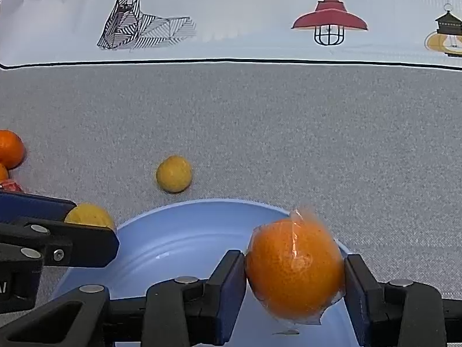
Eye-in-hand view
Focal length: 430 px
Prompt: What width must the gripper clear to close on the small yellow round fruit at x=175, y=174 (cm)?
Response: 2.8cm

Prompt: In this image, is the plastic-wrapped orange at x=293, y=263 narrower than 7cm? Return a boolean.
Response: true

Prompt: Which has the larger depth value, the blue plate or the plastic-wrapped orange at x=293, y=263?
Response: the blue plate

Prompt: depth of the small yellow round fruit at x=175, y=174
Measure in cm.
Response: 31.3cm

